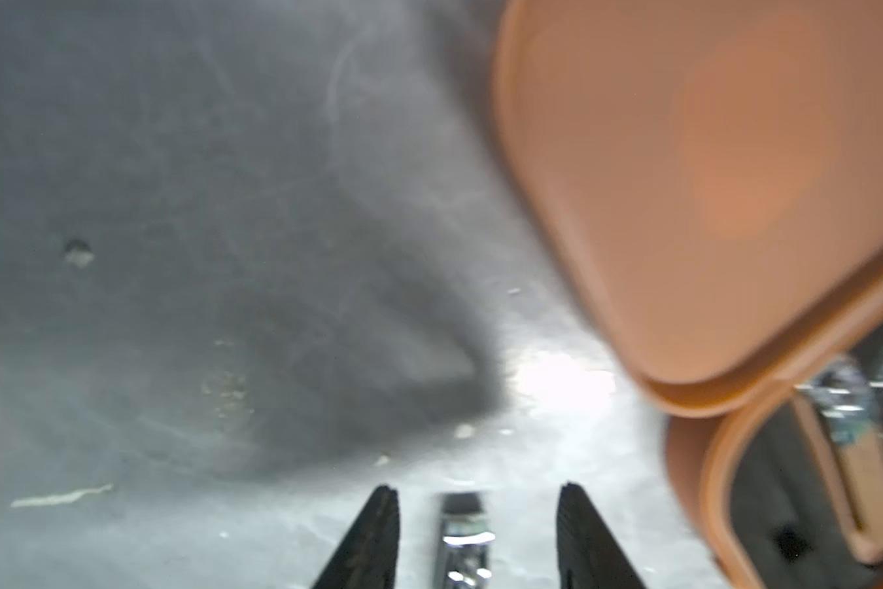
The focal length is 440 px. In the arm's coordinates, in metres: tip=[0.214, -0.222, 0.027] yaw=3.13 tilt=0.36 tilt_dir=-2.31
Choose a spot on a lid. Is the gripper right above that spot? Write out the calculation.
Lid: at (735, 74)
Spot straight below the gripper: (466, 448)
Offset right in the image ≈ 0.053 m
Offset up in the image ≈ 0.085 m
Image right, in the arm's axes = (cos(yaw), sin(yaw)) = (cos(3.13), sin(3.13)) = (-1.000, 0.012)
Image up, in the arm's axes = (-sin(yaw), cos(yaw)) = (-0.012, -1.000)
Move = offset right × image right + offset up × image up = 0.053 × (-1.000, 0.012) + 0.085 × (-0.012, -1.000) = (-0.054, -0.084) m
New position = tip + move = (0.214, -0.222) + (-0.054, -0.084) = (0.160, -0.306) m
Distance to move = √((-0.054)² + (-0.084)²) = 0.100 m
Lined up (within 0.02 m)? 0.100 ≥ 0.02, so no
